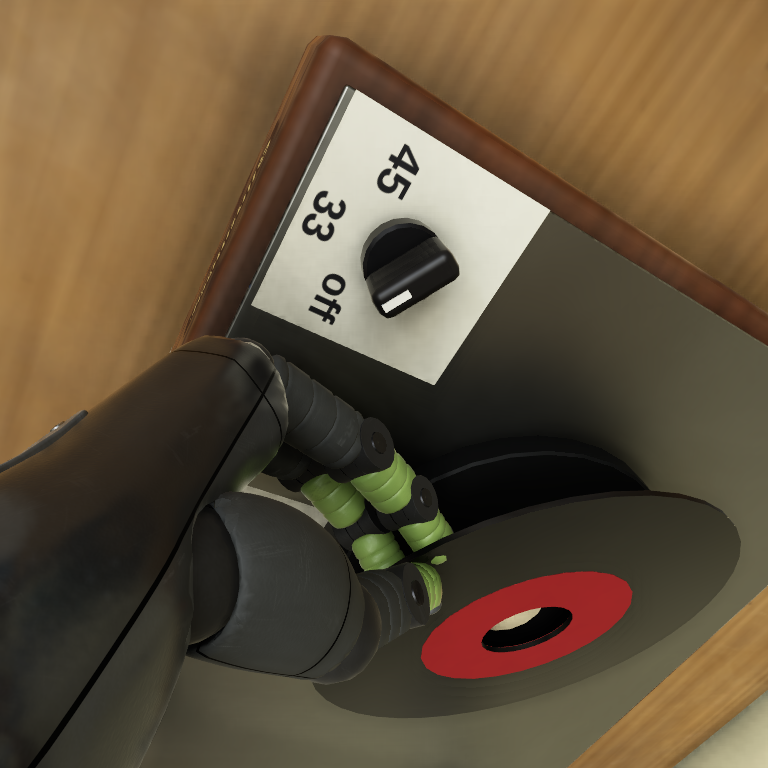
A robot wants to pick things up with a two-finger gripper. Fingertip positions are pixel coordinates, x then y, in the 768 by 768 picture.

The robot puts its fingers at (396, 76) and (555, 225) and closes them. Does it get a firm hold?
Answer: No

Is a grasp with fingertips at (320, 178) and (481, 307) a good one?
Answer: Yes

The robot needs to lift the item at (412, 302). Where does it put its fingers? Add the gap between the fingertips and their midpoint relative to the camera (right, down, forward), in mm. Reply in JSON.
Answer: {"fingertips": [[361, 195], [428, 303]], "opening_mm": 40, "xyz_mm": [4, -40, 179]}

